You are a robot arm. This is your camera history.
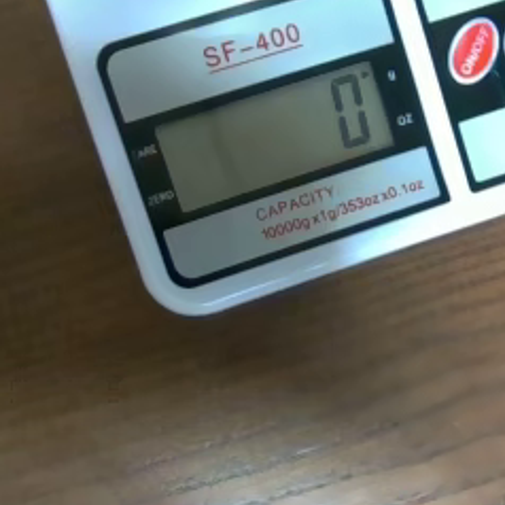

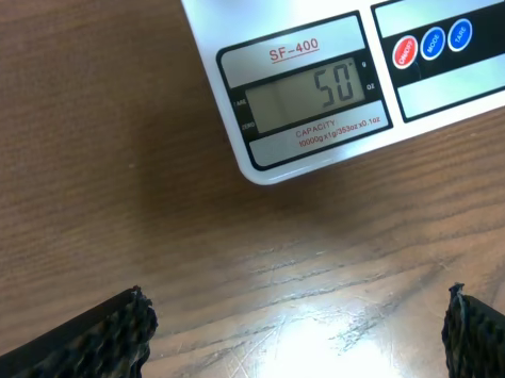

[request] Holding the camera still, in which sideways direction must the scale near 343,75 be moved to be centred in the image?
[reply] left
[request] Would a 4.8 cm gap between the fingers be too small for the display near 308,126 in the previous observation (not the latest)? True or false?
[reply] false
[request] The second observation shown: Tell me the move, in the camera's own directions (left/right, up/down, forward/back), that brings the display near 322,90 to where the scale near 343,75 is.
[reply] right: 1.0 cm, then up: 0.7 cm, then forward: 0.1 cm
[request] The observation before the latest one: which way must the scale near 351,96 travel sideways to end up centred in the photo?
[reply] left
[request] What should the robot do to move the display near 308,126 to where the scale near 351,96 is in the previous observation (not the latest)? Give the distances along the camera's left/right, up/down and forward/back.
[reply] right: 1.0 cm, then up: 0.7 cm, then forward: 0.1 cm
